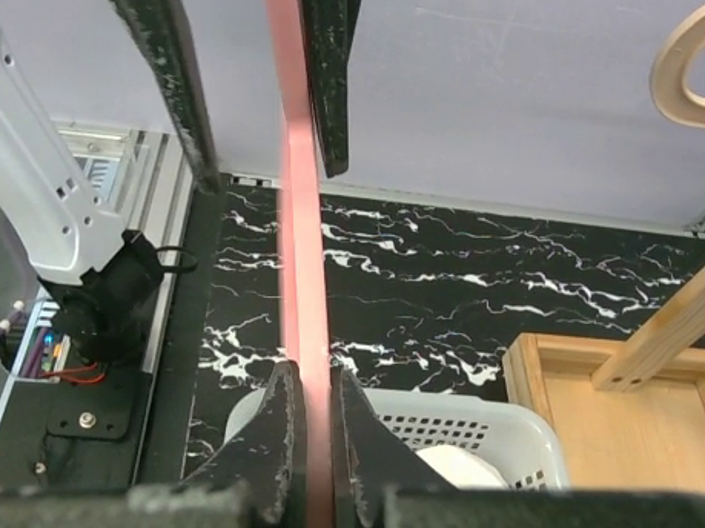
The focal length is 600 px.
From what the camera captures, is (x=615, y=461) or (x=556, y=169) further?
(x=556, y=169)

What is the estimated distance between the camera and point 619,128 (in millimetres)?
763

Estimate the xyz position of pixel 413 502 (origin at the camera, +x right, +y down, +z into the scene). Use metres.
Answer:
(0.004, 0.016, 0.038)

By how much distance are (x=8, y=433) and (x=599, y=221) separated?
731 millimetres

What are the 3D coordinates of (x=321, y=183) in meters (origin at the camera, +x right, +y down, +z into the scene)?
(-0.040, -0.101, 0.770)

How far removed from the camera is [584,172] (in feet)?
2.690

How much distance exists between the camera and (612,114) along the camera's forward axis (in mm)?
748

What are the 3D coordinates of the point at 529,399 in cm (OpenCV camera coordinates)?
(17.0, 13.1, 57.8)

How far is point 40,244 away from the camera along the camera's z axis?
1.407 ft

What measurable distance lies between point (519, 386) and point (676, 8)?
423mm

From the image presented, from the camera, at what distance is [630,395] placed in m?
0.640

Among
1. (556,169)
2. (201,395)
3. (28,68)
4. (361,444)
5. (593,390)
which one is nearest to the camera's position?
(361,444)

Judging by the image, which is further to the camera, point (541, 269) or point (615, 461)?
point (541, 269)

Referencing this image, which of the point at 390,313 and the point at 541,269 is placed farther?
the point at 541,269

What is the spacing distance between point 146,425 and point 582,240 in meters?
0.574

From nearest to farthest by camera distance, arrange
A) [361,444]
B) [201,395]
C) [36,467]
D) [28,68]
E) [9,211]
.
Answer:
[361,444] < [9,211] < [36,467] < [201,395] < [28,68]

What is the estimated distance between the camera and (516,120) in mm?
754

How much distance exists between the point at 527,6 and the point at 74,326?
1.778ft

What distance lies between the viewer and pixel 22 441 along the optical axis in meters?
0.501

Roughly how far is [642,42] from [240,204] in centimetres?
48.3

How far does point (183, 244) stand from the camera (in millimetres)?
682

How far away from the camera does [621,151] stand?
2.593ft

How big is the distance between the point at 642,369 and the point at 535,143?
0.318 meters
